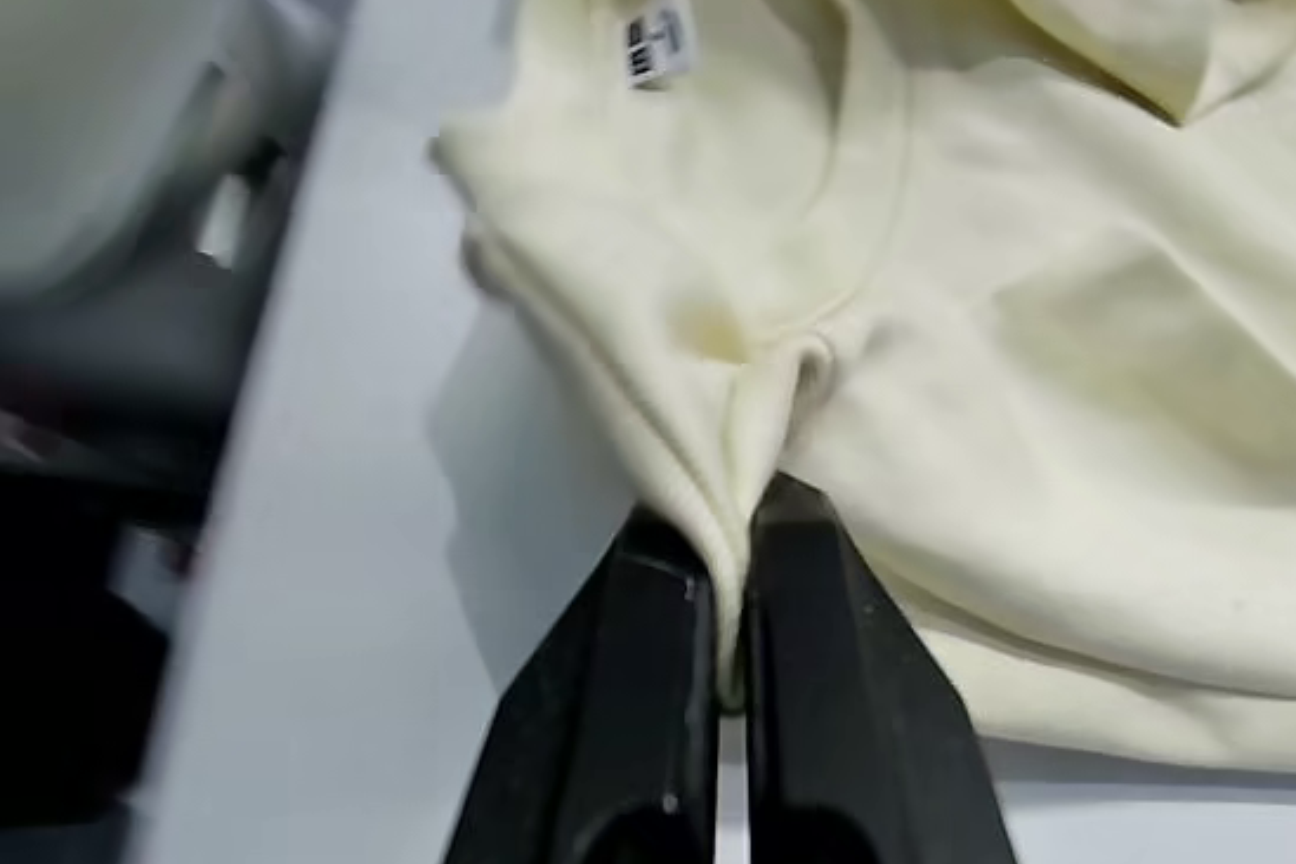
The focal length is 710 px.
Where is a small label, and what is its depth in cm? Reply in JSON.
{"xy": [659, 36], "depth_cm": 14.7}
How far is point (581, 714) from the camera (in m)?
0.060
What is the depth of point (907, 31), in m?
0.153
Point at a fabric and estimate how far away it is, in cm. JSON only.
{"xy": [1054, 223], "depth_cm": 14.2}
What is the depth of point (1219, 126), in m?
0.156
